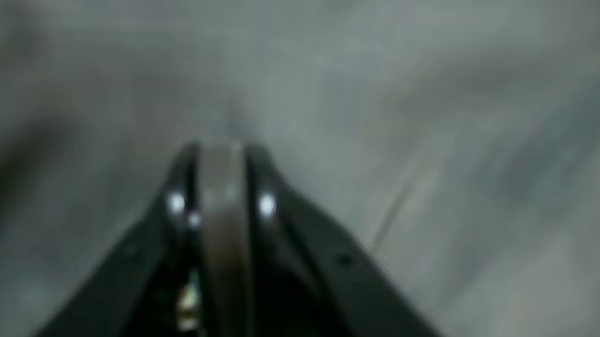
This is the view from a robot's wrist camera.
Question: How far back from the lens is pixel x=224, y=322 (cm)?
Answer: about 9.4 cm

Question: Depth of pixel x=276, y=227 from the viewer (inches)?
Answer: about 3.6 in

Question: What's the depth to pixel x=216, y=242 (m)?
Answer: about 0.093 m

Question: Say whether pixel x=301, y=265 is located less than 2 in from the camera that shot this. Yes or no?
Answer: no

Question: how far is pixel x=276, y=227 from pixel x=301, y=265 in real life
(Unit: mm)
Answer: about 11 mm

